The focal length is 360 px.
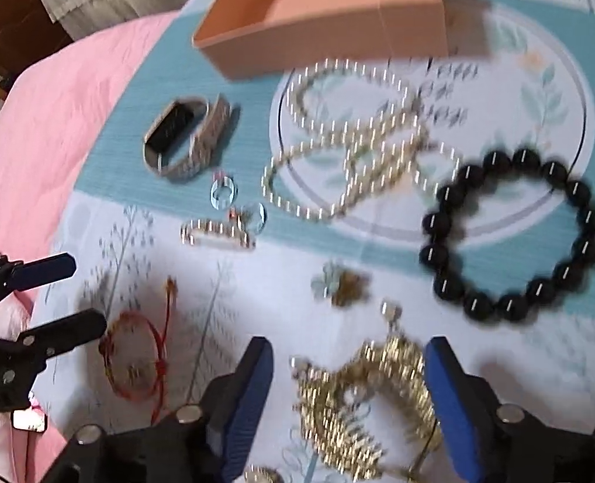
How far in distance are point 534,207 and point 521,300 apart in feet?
0.17

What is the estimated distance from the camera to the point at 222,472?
0.07 metres

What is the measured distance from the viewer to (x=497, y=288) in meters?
0.14

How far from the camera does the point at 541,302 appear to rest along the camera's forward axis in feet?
0.40

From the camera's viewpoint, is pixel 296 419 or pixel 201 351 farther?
pixel 201 351

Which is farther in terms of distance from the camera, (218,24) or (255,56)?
(218,24)

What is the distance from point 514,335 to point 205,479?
5.33 inches

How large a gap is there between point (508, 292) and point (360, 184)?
9.3 cm

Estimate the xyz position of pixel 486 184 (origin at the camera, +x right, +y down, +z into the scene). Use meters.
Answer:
(0.092, -0.029, 0.158)

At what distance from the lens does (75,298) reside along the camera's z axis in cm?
26.6

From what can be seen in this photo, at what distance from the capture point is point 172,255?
0.743ft

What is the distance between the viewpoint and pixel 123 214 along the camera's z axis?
26.4cm

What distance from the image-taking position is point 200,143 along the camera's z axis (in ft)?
0.74

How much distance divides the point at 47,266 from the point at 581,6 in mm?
446

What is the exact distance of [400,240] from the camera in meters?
0.17

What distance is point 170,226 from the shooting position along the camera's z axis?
23.5cm

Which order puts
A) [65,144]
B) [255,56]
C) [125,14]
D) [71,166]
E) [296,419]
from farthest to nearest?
[125,14]
[65,144]
[71,166]
[255,56]
[296,419]

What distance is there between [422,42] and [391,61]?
2.7 centimetres

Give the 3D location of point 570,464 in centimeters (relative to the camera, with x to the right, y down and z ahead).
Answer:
(6.0, 5.1, 5.1)

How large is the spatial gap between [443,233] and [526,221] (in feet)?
0.14

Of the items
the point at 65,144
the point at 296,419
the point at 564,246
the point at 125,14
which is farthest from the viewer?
the point at 125,14

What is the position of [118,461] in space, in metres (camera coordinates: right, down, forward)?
(-0.046, 0.052, 0.067)
